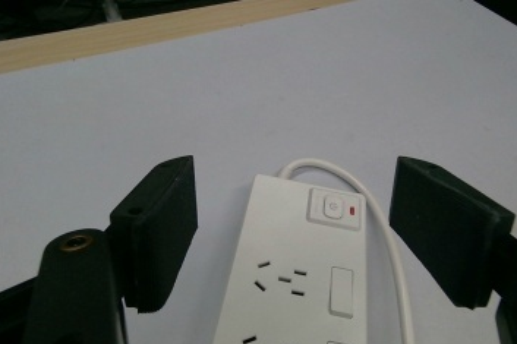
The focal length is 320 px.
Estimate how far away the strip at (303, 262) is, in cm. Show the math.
Real size ≈ 8.5 cm
Edge pixels: (233, 262), (365, 262)
Size in the image = 365 - 233 = 132 px
Distance = focal length * real size / size in the image = 320 * 8.5 / 132 = 20.6 cm
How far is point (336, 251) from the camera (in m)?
0.21
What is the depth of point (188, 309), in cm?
20.5
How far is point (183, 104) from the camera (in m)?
0.32
